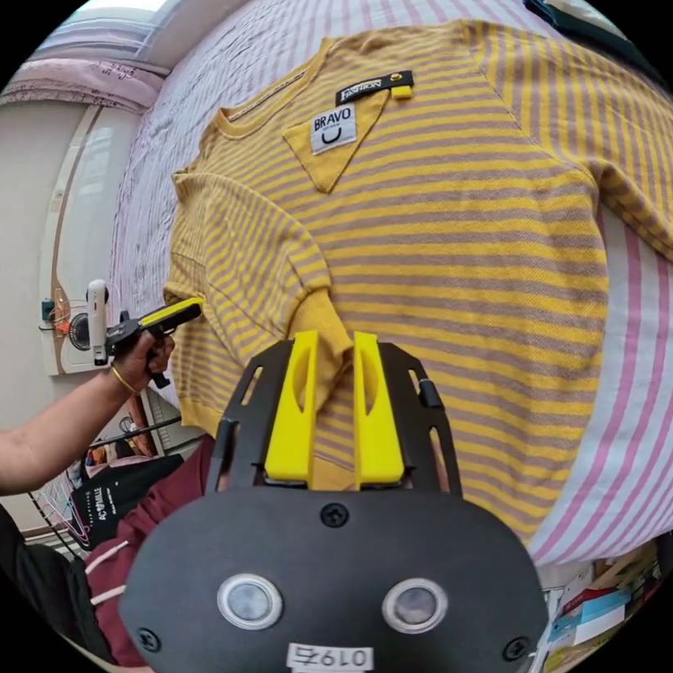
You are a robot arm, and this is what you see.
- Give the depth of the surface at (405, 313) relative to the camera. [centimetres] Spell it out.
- Twenty-two centimetres
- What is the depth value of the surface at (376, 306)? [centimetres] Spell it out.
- Twenty-four centimetres
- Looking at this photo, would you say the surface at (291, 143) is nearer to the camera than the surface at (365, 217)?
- No
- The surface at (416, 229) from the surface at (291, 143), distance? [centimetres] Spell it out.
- Twenty-four centimetres
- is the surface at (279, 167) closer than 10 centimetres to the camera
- No
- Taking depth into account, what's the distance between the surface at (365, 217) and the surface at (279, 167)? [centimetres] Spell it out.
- Eighteen centimetres
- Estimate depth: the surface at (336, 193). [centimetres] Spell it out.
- Twenty-five centimetres
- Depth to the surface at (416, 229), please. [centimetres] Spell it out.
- Twenty centimetres
